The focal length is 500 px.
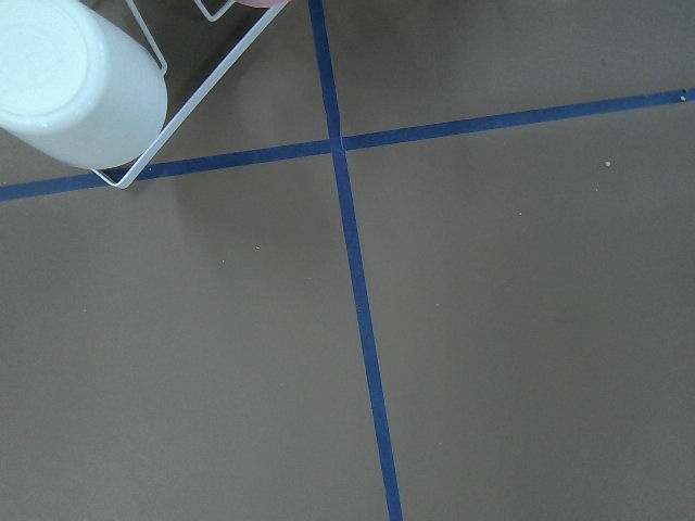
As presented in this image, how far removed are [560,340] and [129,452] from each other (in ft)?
1.099

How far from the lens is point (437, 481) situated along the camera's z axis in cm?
38.5

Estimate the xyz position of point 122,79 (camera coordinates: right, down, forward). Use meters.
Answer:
(-0.097, -0.079, 0.217)

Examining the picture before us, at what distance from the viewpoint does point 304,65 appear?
372 mm

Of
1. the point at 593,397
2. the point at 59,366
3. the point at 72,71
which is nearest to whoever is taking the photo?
the point at 72,71

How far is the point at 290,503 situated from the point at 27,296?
24.5cm

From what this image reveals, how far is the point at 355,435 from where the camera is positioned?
38.1cm

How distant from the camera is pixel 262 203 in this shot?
373 millimetres

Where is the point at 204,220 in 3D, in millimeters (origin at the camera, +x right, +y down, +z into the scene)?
(-105, -31, 371)

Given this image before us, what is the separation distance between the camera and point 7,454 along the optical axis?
0.366m

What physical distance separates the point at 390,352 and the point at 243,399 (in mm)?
115

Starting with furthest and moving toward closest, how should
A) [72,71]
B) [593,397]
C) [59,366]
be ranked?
[593,397] > [59,366] > [72,71]

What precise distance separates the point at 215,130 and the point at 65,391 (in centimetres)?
22.0

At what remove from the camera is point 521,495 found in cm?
38.9

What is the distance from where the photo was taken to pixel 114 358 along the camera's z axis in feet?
1.210

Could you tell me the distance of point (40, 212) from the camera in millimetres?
363

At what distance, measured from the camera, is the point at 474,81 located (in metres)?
0.380

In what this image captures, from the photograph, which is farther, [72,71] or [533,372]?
[533,372]

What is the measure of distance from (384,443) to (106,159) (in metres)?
0.274

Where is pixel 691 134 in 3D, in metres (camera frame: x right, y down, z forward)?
(0.268, -0.100, 0.391)

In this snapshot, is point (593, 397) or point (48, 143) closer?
point (48, 143)

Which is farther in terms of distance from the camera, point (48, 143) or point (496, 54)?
point (496, 54)

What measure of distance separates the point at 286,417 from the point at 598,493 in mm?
252
